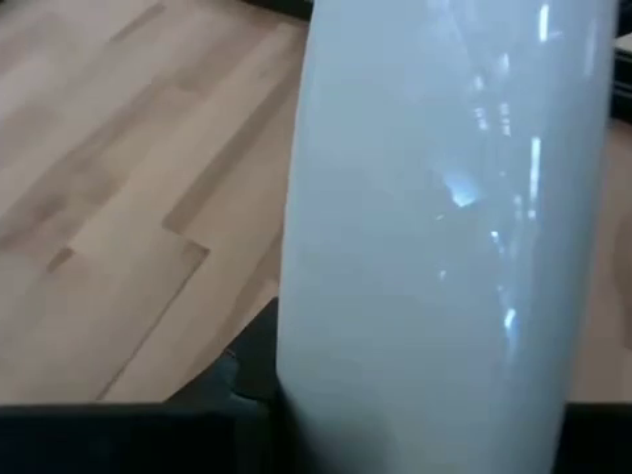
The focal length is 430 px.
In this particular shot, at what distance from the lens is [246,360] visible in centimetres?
7.0

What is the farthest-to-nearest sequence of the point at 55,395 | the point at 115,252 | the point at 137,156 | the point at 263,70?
the point at 263,70 > the point at 137,156 > the point at 115,252 > the point at 55,395

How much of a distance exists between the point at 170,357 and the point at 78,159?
17.9cm

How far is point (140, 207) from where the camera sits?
11.61 inches

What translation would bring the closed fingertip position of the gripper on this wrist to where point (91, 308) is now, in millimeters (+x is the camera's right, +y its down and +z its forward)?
(-139, 24, 140)

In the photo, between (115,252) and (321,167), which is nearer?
(321,167)

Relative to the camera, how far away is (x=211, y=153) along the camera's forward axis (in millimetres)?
329

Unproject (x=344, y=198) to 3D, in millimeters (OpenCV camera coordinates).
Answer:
(4, -6, 64)

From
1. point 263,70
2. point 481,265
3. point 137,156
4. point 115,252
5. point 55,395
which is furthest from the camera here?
point 263,70

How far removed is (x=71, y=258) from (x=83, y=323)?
4.9 centimetres

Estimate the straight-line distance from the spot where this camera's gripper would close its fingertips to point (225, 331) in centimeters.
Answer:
15.5

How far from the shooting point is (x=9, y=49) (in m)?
0.382

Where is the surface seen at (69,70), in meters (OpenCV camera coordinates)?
(-0.226, -0.153, 0.372)

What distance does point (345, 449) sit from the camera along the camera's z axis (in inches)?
2.42

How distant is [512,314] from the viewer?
54mm

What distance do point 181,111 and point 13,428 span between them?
0.355 m

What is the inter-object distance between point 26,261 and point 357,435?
282 millimetres

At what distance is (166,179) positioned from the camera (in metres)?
0.311

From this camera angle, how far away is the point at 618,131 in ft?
1.249

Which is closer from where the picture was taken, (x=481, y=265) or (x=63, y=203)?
(x=481, y=265)

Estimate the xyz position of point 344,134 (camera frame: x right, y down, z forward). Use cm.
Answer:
(0.4, -1.5, 6.5)

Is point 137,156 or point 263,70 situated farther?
point 263,70

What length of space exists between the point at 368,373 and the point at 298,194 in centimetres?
2.9

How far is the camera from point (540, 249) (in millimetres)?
55

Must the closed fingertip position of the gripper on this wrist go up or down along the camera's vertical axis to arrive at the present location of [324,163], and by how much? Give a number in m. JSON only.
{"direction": "up", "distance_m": 0.031}

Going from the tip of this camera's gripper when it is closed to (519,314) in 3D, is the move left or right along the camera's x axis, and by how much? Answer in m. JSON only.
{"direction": "right", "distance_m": 0.024}

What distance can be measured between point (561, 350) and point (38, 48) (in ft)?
1.594
